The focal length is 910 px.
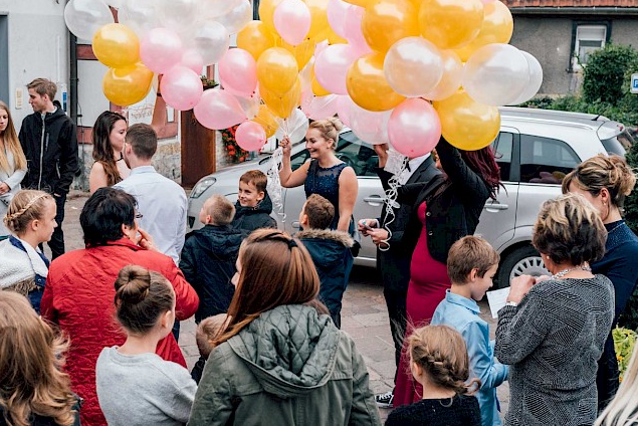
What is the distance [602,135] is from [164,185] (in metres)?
4.83

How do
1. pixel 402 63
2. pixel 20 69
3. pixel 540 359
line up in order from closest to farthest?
pixel 540 359, pixel 402 63, pixel 20 69

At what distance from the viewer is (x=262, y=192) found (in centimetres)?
577

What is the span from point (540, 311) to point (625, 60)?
67.8ft

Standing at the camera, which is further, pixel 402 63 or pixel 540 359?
pixel 402 63

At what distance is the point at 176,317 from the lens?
3909 millimetres

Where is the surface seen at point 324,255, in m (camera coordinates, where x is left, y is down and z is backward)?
(-0.03, 0.24, -5.24)

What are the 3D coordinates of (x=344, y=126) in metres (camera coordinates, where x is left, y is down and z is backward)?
(-0.23, -0.80, -8.50)

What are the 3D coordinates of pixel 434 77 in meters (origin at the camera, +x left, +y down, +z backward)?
(-0.57, -0.67, -4.59)

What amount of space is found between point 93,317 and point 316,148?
9.71 ft

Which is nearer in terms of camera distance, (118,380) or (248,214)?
(118,380)

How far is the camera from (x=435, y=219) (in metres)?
5.22

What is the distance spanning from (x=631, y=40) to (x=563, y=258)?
26.0m

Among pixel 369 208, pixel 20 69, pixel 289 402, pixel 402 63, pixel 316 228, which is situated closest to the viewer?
pixel 289 402

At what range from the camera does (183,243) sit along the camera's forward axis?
220 inches

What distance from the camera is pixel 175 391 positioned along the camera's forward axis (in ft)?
10.2

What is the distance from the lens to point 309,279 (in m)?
2.93

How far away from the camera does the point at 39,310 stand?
13.7 ft

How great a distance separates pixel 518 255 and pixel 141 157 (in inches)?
169

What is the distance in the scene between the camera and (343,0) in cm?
520

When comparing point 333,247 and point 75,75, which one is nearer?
point 333,247

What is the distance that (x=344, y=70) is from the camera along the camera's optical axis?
217 inches

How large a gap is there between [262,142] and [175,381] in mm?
3759
